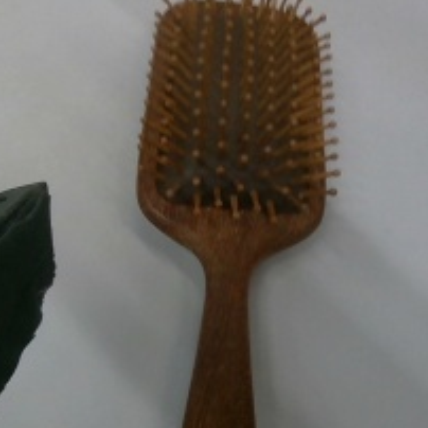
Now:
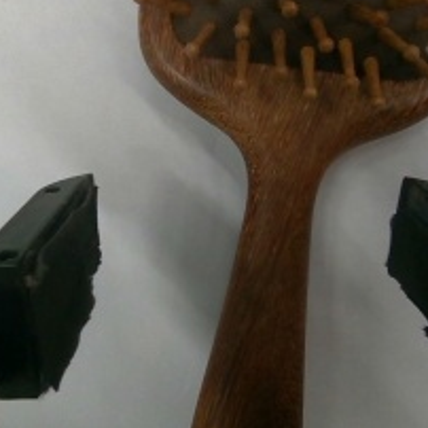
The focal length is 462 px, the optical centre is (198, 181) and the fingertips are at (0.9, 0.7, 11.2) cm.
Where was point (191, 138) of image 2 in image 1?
[167, 261]
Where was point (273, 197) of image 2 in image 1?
[221, 283]
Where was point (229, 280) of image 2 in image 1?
[196, 344]
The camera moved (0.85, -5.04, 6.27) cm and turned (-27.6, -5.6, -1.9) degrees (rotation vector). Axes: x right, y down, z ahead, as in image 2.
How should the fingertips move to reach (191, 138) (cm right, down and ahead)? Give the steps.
Match in image 1: (167, 261)
Lens distortion: small
Corrected for the turn = (167, 261) rotated by (27.6, 5.6, 1.9) degrees = (214, 32)
Shift in y = 32 - 138 = -106 px
Pixels from centre = 32 - 181 = -149 px
Depth = (focal length × move down - pixels from centre × move ahead) / shift = (462 × (-5.04) - (-149) × 6.27) / (-106) = (-2328.48 - (-934.23)) / (-106) = -1394.25 / (-106) = 13.2 cm
Right of the camera = (x - centre x) × depth / focal length = (191 - 198) × 13.2 / 462 = -0.2 cm
Down from the camera = (y - centre y) × depth / focal length = (138 - 181) × 13.2 / 462 = -1.2 cm
From the fingertips = (right, down, depth) - fingertips = (-0.2, -1.2, 13.2) - (0.9, 0.7, 11.2) = (-1.1, -1.9, 2.0) cm
Would the fingertips close on that exact spot? no
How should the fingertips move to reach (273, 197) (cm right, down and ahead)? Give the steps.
Match in image 1: (221, 283)
Lens distortion: small
Corrected for the turn = (221, 283) rotated by (27.6, 5.6, 1.9) degrees = (268, 57)
Shift in y = 57 - 197 = -140 px
Pixels from centre = 57 - 181 = -124 px
Depth = (focal length × move down - pixels from centre × move ahead) / shift = (462 × (-5.04) - (-124) × 6.27) / (-140) = (-2328.48 - (-777.48)) / (-140) = -1551 / (-140) = 11.1 cm
Right of the camera = (x - centre x) × depth / focal length = (273 - 198) × 11.1 / 462 = 1.8 cm
Down from the camera = (y - centre y) × depth / focal length = (197 - 181) × 11.1 / 462 = 0.4 cm
From the fingertips = (right, down, depth) - fingertips = (1.8, 0.4, 11.1) - (0.9, 0.7, 11.2) = (0.9, -0.3, -0.1) cm
Would the fingertips close on that exact spot? yes
